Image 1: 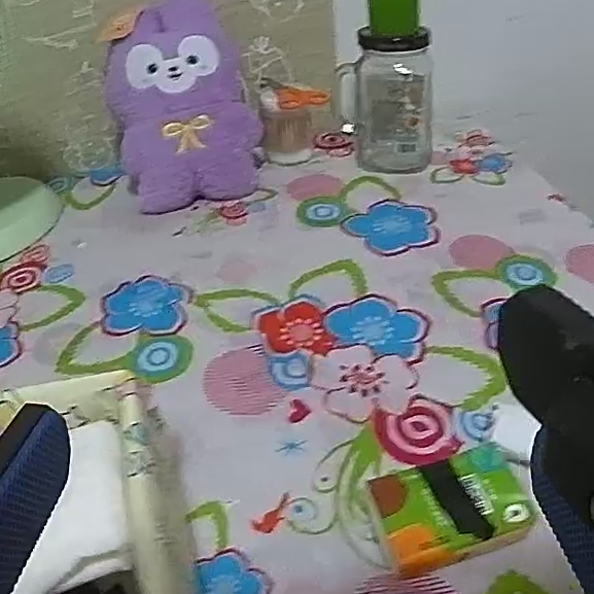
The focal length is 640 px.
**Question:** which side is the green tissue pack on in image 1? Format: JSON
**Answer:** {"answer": "right"}

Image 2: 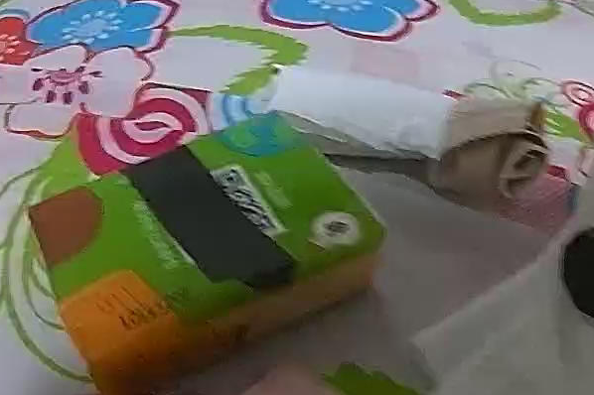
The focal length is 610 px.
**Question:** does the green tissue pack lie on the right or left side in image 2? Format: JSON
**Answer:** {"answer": "left"}

